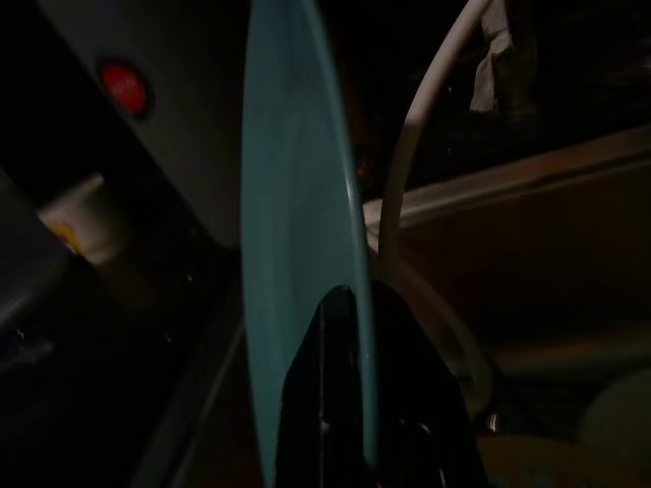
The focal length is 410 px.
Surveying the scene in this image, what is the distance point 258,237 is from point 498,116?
0.246 metres

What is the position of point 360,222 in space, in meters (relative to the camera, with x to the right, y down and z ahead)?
(0.007, -0.002, 0.074)

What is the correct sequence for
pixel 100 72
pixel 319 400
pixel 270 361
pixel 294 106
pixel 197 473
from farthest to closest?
1. pixel 100 72
2. pixel 197 473
3. pixel 270 361
4. pixel 294 106
5. pixel 319 400

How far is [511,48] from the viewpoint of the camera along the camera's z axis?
0.940ft

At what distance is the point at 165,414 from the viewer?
0.828ft

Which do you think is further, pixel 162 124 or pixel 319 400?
pixel 162 124

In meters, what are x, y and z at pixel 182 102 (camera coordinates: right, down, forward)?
(-0.100, -0.094, 0.296)

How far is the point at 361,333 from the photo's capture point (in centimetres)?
7.3

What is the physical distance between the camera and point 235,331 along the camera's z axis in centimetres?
32.2

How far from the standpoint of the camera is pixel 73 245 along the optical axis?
48.0 centimetres

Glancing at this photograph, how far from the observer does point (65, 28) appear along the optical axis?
28.8 centimetres

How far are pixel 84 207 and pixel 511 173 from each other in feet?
1.464

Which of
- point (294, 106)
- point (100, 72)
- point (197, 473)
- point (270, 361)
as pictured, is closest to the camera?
point (294, 106)

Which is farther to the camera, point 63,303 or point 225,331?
point 63,303

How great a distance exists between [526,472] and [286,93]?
0.940ft

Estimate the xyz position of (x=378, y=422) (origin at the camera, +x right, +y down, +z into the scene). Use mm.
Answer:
(9, 30, 64)

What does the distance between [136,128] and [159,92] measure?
0.047m

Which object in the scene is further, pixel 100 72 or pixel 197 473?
pixel 100 72

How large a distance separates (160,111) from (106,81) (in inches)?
1.68

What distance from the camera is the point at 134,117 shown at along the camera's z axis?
310 millimetres

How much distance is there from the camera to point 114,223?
0.489 meters

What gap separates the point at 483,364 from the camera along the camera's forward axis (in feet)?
0.939

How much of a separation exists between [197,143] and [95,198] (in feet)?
0.758
